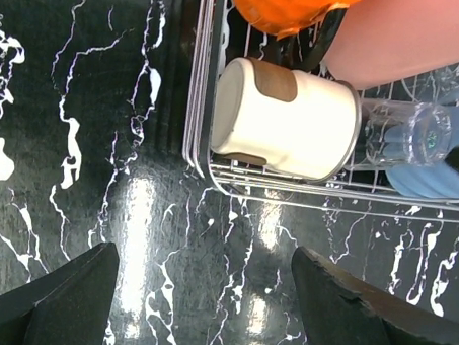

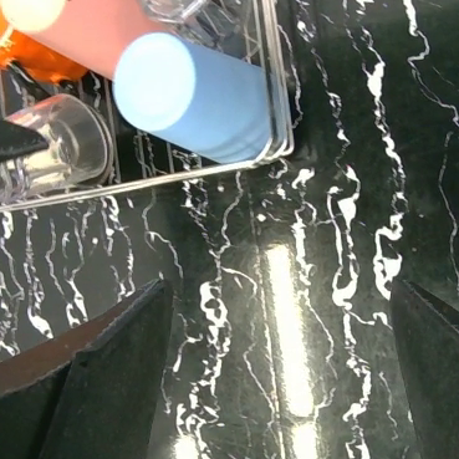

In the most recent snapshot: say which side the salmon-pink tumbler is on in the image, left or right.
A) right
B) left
B
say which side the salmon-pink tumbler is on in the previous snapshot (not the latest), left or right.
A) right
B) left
A
